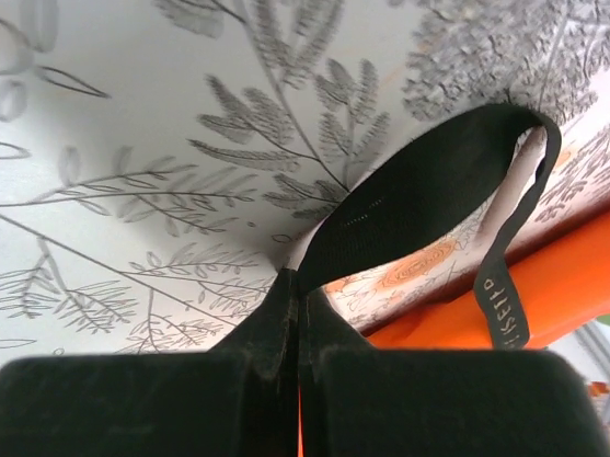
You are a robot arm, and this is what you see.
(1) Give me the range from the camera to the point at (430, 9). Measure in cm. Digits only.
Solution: 7.6
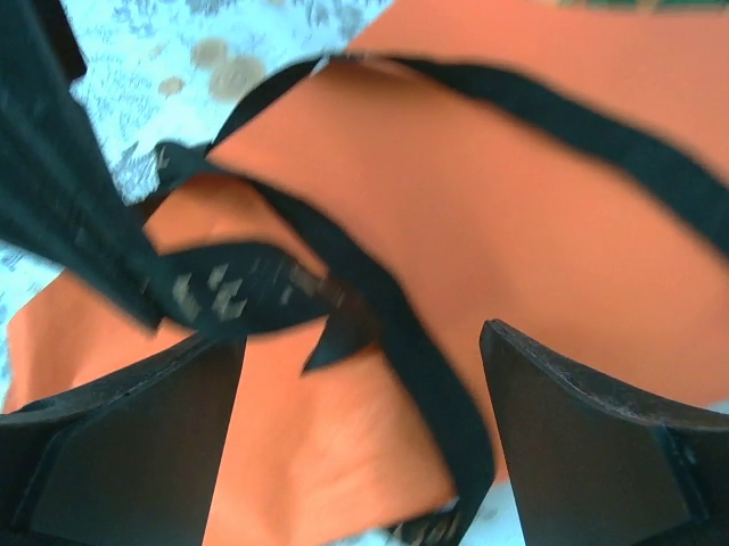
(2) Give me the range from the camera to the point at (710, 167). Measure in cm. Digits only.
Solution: 17.4
